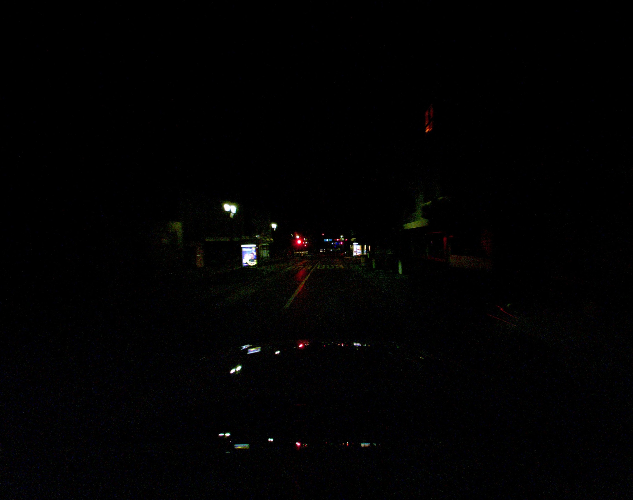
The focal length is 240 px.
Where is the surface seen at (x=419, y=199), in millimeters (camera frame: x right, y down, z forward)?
(8179, -3992, 19607)

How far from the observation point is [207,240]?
25638 mm

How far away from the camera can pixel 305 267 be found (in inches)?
849

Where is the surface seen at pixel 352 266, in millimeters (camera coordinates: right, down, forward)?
(2458, 1389, 18408)

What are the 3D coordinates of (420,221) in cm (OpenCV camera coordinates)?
(693, -185, 1642)

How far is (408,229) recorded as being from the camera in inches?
759

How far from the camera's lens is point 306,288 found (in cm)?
940

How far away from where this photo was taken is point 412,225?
18087 millimetres

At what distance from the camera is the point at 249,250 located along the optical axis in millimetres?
20375

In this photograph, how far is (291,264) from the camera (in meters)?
27.1

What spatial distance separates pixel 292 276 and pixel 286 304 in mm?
7284

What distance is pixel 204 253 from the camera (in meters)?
26.0

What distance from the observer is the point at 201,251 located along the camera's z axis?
2514 cm

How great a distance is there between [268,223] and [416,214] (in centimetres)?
3718
